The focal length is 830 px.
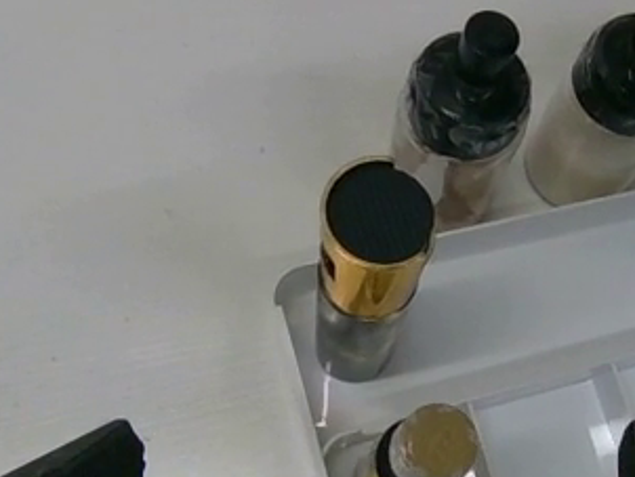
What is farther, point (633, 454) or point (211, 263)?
point (211, 263)

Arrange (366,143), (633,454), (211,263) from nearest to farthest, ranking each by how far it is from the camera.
1. (633,454)
2. (211,263)
3. (366,143)

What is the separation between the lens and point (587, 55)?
400 millimetres

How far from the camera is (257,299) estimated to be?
1.497ft

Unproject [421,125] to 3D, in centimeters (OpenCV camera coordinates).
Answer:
(4.9, -5.2, 39.2)

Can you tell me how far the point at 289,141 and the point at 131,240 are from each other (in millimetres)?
106

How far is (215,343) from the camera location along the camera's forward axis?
446 mm

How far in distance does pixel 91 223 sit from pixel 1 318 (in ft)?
0.226

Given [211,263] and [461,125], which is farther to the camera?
[211,263]

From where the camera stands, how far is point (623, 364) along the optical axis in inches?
17.42

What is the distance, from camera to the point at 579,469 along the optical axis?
0.419 meters

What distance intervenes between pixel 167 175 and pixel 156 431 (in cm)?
14.5

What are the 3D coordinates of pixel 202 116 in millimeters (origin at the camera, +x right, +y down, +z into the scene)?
(-65, -69, 499)

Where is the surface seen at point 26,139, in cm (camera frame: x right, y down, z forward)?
(-16.1, -5.3, 49.0)

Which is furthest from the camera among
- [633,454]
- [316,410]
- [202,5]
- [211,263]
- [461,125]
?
[202,5]

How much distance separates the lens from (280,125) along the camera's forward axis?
1.635ft

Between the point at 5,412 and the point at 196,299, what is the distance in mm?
112

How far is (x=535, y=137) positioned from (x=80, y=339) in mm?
275

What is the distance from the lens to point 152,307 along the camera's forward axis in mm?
453

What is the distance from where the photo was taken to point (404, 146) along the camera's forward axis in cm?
42.7

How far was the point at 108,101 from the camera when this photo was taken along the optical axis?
0.501 meters

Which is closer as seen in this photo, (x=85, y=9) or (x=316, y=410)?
(x=316, y=410)

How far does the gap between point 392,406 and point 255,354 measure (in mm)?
78
